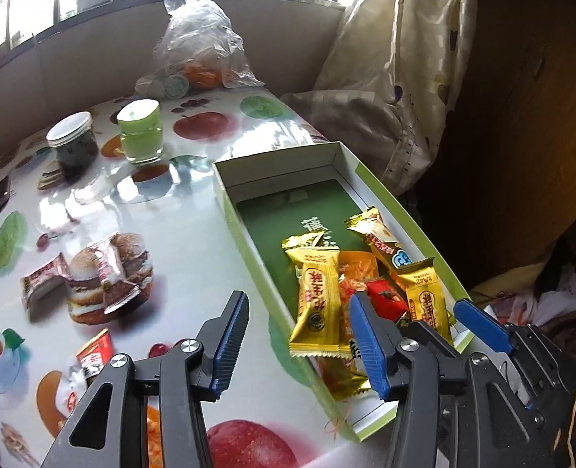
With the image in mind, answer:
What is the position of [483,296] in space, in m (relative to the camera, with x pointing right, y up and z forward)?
(0.665, -0.216, 0.641)

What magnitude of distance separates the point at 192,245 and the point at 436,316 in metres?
0.204

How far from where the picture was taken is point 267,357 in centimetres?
16.0

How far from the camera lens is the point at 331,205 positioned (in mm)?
253

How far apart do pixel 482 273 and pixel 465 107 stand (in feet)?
1.922

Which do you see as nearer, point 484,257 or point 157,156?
point 157,156

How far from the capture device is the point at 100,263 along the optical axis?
0.158 metres

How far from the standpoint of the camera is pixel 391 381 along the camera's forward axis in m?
0.063

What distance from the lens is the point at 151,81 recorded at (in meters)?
0.339

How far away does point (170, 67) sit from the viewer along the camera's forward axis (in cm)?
33.2

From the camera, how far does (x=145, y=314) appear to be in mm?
161

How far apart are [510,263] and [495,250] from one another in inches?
2.90

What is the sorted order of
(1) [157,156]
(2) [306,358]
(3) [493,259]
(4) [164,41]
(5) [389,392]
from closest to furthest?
(5) [389,392] < (2) [306,358] < (1) [157,156] < (4) [164,41] < (3) [493,259]

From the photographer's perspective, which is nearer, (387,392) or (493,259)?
(387,392)

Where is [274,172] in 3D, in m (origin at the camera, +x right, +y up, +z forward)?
(-0.014, 0.064, 0.256)

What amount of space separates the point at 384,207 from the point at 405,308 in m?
0.110

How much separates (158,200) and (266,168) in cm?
11.6

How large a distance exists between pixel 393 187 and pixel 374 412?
518 mm

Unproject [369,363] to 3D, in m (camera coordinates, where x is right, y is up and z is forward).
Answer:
(0.030, -0.048, 0.080)

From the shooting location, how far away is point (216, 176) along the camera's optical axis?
20.8cm

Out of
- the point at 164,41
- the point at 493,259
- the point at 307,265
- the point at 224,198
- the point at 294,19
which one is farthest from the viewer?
the point at 493,259

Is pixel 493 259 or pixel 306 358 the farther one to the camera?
pixel 493 259

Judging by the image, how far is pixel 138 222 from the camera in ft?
0.686
